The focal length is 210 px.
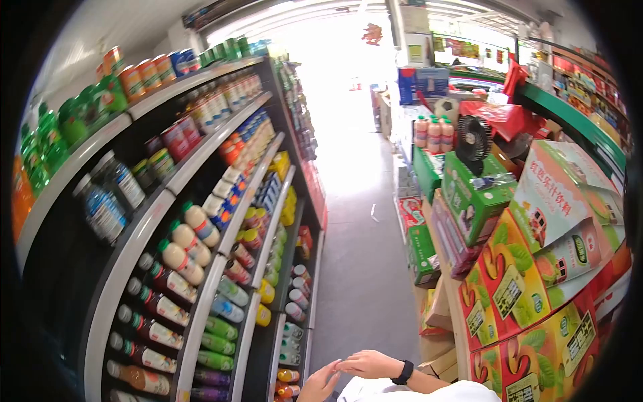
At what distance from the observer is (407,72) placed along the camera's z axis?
0.971 metres

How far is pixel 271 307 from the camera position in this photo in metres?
0.937

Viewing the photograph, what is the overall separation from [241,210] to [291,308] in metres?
0.730

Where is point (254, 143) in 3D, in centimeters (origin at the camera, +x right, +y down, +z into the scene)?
(-34.3, -28.0, 91.8)

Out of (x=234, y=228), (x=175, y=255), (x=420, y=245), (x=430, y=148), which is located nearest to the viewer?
(x=175, y=255)

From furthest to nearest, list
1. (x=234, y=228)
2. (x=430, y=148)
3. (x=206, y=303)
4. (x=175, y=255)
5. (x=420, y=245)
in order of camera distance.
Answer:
(x=420, y=245), (x=430, y=148), (x=234, y=228), (x=206, y=303), (x=175, y=255)

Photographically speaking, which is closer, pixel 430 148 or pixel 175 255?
pixel 175 255

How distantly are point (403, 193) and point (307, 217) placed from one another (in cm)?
84.9

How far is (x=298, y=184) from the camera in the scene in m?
1.435

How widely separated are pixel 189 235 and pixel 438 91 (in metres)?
1.605

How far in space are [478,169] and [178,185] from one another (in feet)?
2.745

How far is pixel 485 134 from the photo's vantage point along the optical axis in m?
0.415

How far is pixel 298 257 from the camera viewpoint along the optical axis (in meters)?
1.478

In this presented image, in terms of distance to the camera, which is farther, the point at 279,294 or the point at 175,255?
the point at 279,294

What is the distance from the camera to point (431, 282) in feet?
3.679

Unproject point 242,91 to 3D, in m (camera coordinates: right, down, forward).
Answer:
(-0.387, -0.510, 0.799)

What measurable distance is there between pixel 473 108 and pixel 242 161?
1.157m

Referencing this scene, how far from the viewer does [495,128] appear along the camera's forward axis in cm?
69.7

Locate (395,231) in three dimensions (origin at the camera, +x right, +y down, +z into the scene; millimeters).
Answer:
(624, 275, 1771)

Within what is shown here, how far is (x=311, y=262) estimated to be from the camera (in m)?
1.526

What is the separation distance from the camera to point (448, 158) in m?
0.607

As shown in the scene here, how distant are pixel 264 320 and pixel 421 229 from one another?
1.152 m
